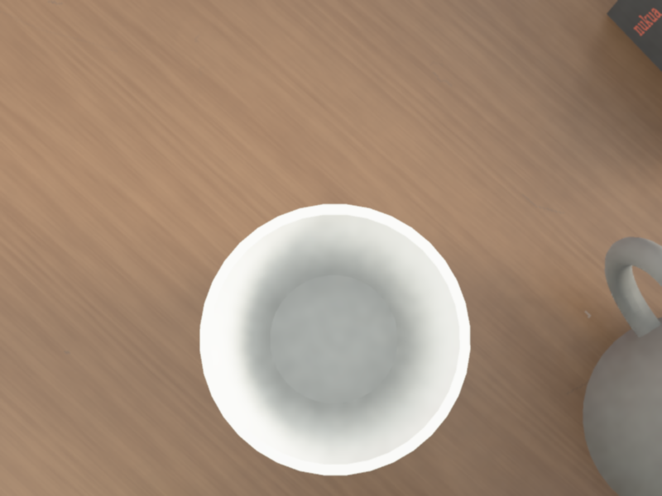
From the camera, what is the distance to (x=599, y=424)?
399 mm

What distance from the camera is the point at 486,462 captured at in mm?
424

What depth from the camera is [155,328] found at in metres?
0.429

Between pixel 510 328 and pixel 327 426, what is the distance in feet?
0.314

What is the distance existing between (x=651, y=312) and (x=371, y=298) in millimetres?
108

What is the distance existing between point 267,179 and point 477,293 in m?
0.097

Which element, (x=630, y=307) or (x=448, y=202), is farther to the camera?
(x=448, y=202)

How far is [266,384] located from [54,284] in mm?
105

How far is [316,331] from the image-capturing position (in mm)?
425

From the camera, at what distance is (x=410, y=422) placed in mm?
336

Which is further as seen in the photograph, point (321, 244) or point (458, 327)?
point (321, 244)

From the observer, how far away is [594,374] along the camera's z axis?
1.388 ft

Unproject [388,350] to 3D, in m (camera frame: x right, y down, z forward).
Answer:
(0.023, 0.041, 0.424)

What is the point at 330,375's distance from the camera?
42.3cm

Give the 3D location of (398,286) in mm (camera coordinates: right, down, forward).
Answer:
(25, 14, 387)

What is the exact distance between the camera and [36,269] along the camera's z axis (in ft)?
1.414

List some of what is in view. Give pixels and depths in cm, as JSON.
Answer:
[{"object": "cup", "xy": [334, 339], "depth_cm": 42.5}]
